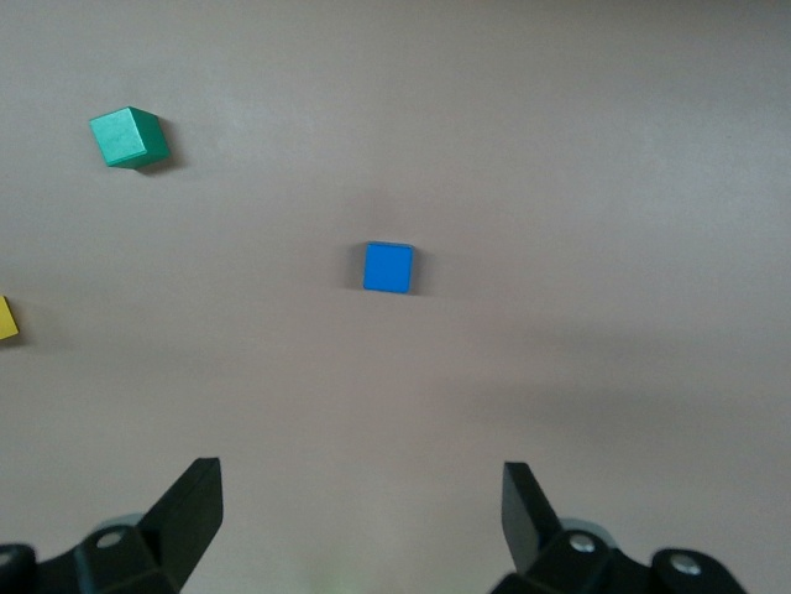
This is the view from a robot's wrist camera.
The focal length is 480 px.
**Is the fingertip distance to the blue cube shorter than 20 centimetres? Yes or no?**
no

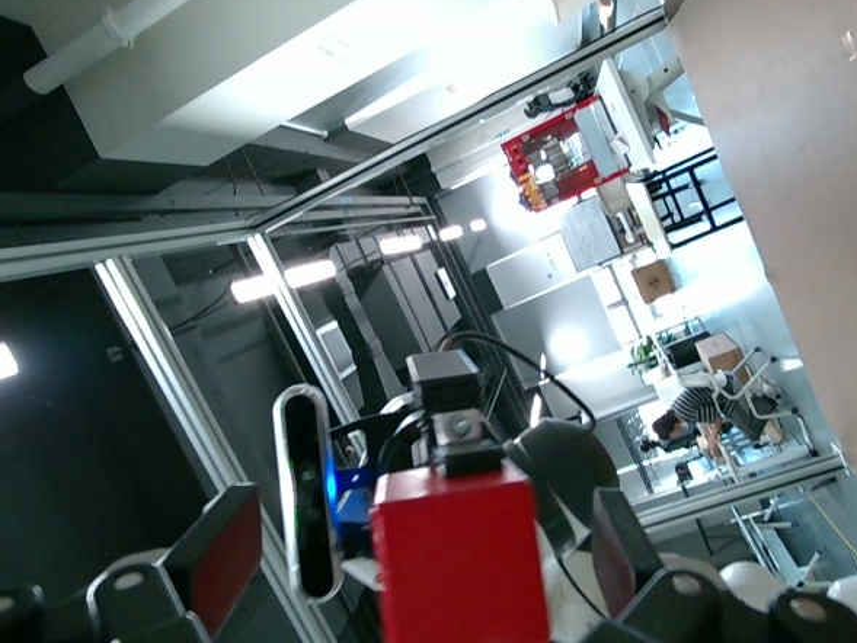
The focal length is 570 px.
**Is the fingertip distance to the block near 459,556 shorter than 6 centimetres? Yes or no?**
yes

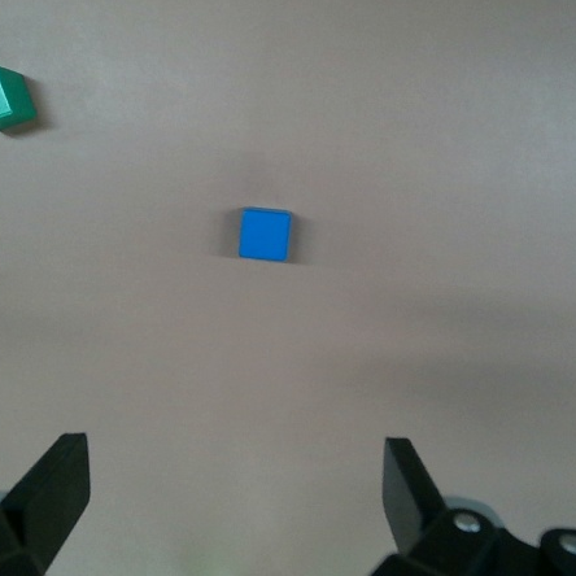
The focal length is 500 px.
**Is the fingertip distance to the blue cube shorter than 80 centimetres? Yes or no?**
yes

